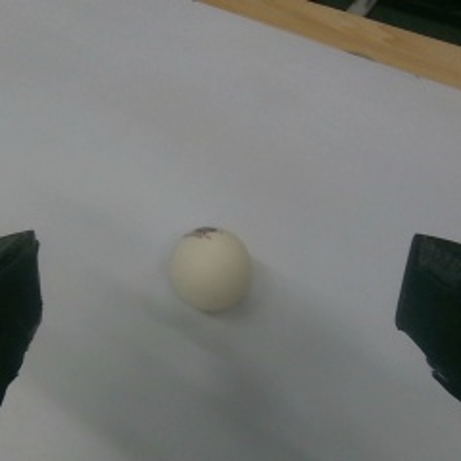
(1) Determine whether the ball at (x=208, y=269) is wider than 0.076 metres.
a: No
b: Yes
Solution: a
